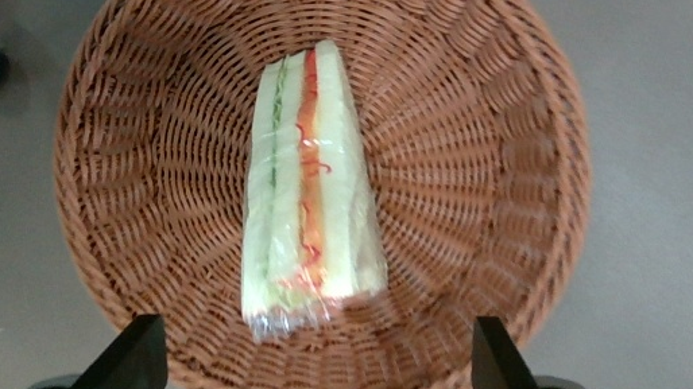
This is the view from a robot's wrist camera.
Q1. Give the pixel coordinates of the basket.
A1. (467, 97)

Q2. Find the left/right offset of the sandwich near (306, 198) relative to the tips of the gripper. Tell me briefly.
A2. Close to 12 millimeters left.

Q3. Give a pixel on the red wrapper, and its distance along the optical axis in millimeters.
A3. This image doesn't seem to have a red wrapper in it.

